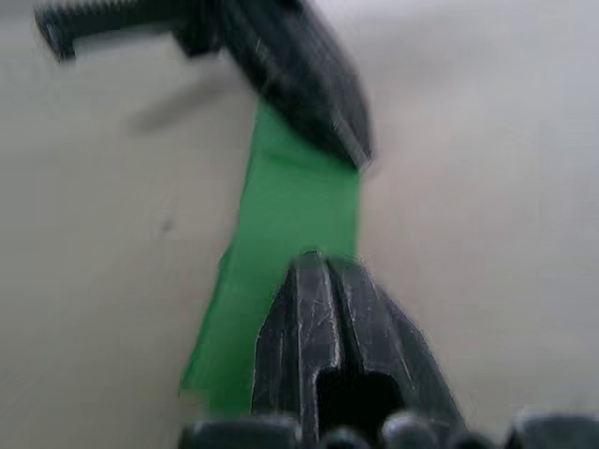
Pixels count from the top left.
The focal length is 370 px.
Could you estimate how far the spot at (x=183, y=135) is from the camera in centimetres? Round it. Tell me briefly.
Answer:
Approximately 14 cm.
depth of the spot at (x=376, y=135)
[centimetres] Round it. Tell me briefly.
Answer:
It's 14 cm away.
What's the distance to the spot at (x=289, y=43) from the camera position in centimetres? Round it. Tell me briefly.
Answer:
Around 12 cm.
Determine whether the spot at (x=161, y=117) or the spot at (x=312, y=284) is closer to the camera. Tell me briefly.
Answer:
The spot at (x=312, y=284) is nearer the lens.
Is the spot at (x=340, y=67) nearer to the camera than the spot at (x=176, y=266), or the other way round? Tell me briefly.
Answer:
The nearer one is the spot at (x=176, y=266).
